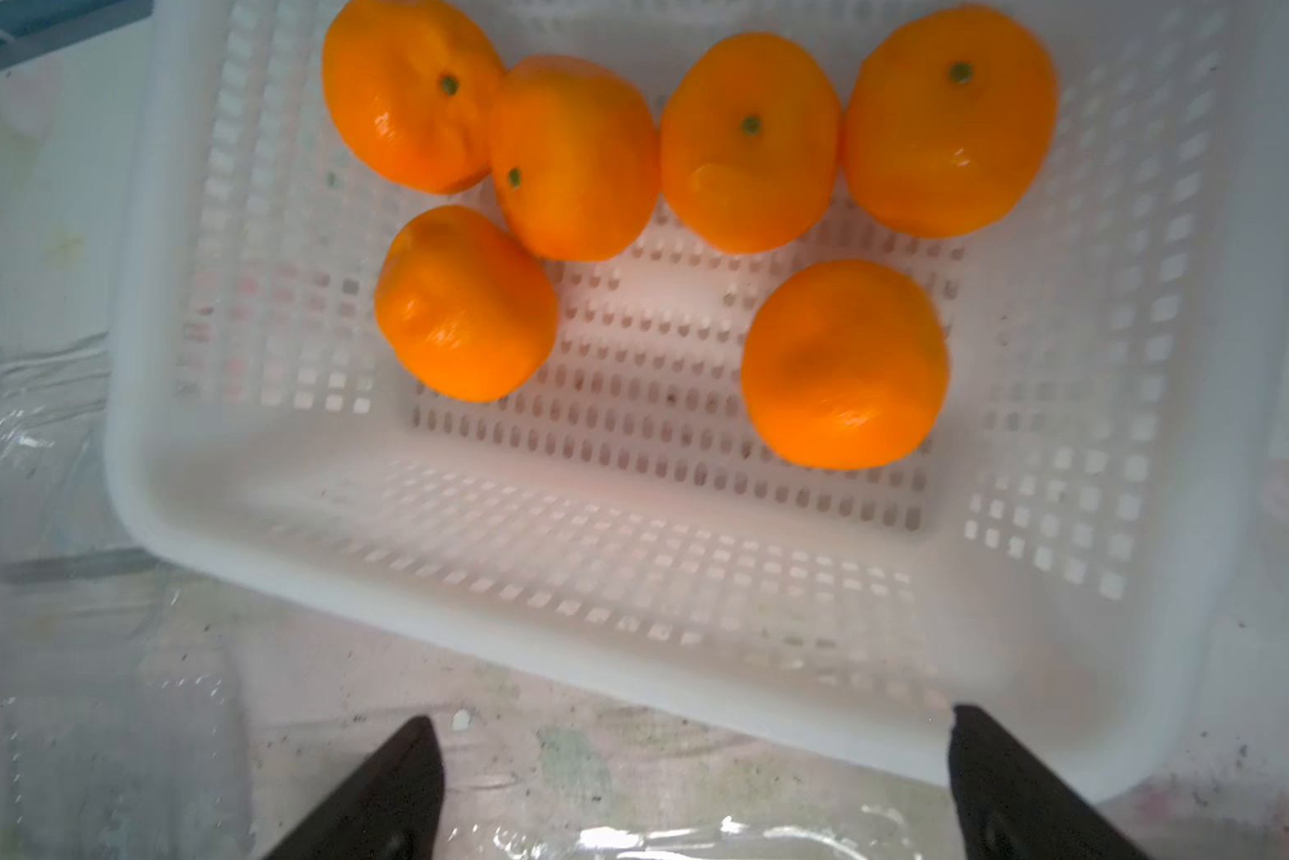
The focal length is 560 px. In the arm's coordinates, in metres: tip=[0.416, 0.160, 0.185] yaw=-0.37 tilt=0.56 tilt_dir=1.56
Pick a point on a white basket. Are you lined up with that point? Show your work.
White basket: pixel (582, 531)
Spot straight below the gripper: (751, 567)
Error right in the image ~ -0.073 m
Error up in the image ~ 0.010 m
Image right, in the arm's axes = (cos(yaw), sin(yaw)) = (cos(-0.37), sin(-0.37)) = (0.932, -0.362)
Image up, in the arm's axes = (-sin(yaw), cos(yaw)) = (0.362, 0.932)
Move = error right * image right + error up * image up = -0.073 * (0.932, -0.362) + 0.010 * (0.362, 0.932) = (-0.064, 0.036) m
Goal = tip + move = (0.416, 0.160) + (-0.064, 0.036) = (0.352, 0.196) m
Length of the move = sqrt((-0.064)**2 + 0.036**2) = 0.073 m
Lined up (within 0.02 m)? 0.073 >= 0.02, so no
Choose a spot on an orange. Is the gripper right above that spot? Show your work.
Orange: pixel (957, 89)
Spot straight below the gripper: (751, 567)
Error right in the image ~ 0.071 m
Error up in the image ~ 0.155 m
Image right, in the arm's axes = (cos(yaw), sin(yaw)) = (cos(-0.37), sin(-0.37)) = (0.932, -0.362)
Image up, in the arm's axes = (-sin(yaw), cos(yaw)) = (0.362, 0.932)
Move = error right * image right + error up * image up = 0.071 * (0.932, -0.362) + 0.155 * (0.362, 0.932) = (0.122, 0.119) m
Goal = tip + move = (0.416, 0.160) + (0.122, 0.119) = (0.538, 0.279) m
Length of the move = sqrt(0.122**2 + 0.119**2) = 0.170 m
Lined up (within 0.02 m)? 0.170 >= 0.02, so no
